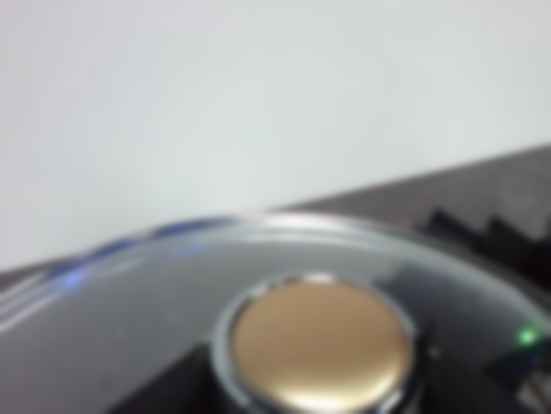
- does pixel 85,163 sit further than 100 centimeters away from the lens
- No
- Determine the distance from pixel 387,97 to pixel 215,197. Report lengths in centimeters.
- roughly 32.6 centimeters
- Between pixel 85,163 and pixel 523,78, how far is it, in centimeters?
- About 75.3 centimeters, straight-line.
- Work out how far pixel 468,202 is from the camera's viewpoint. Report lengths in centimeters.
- Estimated at 92.3 centimeters.
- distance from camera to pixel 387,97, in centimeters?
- Somewhere near 92.7 centimeters.
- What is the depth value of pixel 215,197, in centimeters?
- 91.1 centimeters, roughly.
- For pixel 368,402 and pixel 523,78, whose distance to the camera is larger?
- My answer is pixel 523,78.
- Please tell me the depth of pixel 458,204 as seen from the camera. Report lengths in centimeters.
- Looks like 92.1 centimeters.
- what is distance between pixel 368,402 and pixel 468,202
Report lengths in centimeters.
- They're about 88.3 centimeters apart.
